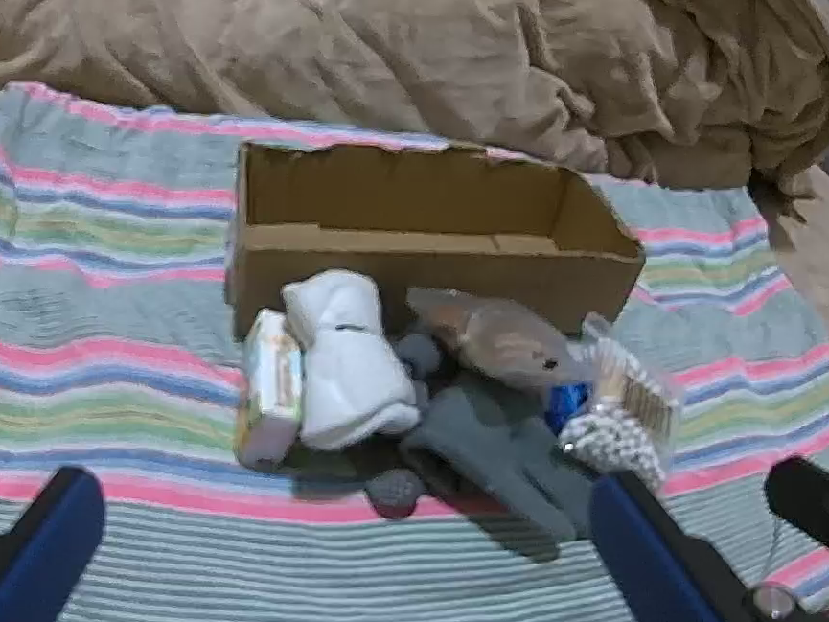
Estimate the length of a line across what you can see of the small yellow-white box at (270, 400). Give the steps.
Actual span ~ 7.4 cm
Edges: (267, 466), (276, 313)
Span in pixels = sqrt((276 - 267)**2 + (466 - 313)**2) = 153 px
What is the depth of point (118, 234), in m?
0.406
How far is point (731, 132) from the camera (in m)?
0.612
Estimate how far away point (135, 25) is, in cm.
50.7
